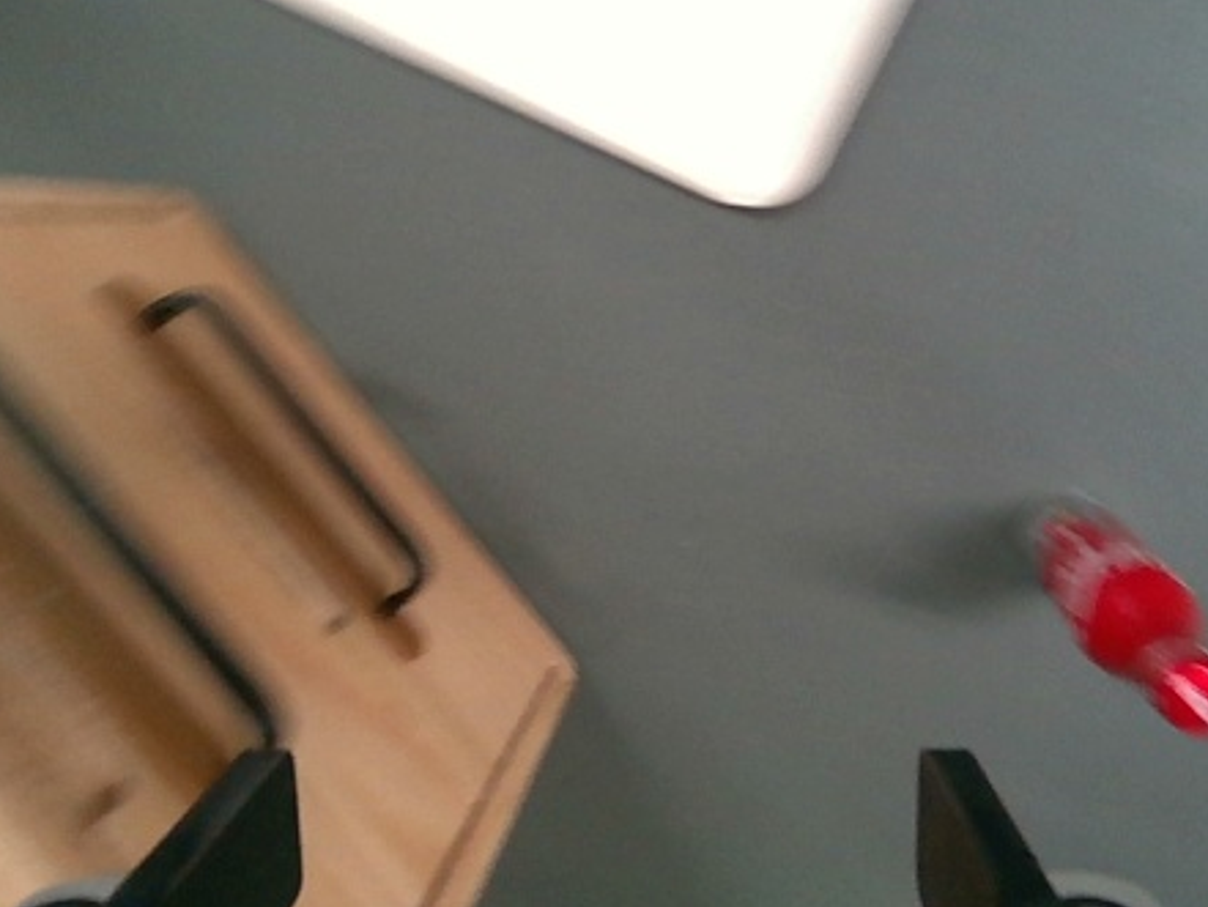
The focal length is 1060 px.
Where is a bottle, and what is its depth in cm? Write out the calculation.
Pixel: (1132, 615)
Endpoints: (1094, 661), (1177, 578)
Apparent size = sqrt((1177 - 1094)^2 + (661 - 578)^2) = 117 px
Physical size: about 5.2 cm
Depth = focal length * physical size / apparent size = 1060 * 5.2 / 117 = 47.1 cm
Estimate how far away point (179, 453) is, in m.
0.425
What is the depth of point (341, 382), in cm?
58.9
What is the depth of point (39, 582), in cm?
32.3
